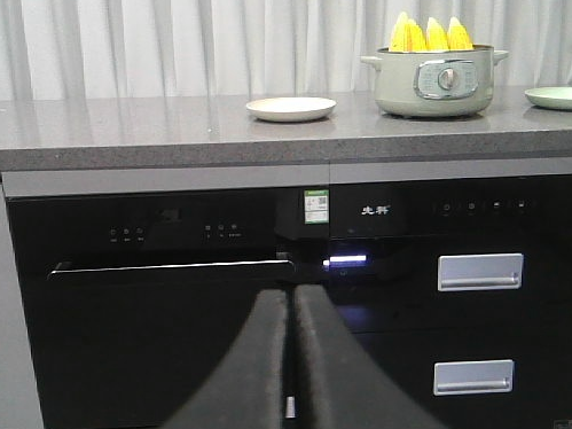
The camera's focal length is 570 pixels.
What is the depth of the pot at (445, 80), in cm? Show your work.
Physical span: about 23.3 cm
Opposite edges: (375, 83), (493, 79)
Apparent span = sqrt((493 - 375)^2 + (83 - 79)^2) = 118 px
Depth = focal length * physical span / apparent span = 570 * 23.3 / 118 = 112.6 cm
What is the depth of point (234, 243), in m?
1.05
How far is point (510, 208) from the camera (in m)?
1.07
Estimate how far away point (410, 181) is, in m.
1.03
